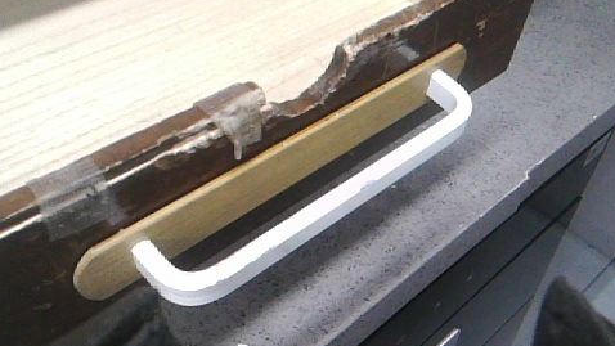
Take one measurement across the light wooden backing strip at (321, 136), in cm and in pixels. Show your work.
Actual size ≈ 19.6 cm
Edge pixels: (76, 287), (463, 50)
Apparent size = sqrt((463 - 76)^2 + (287 - 50)^2) = 454 px
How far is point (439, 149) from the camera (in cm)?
27.8
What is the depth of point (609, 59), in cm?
55.1
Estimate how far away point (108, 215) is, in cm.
20.6
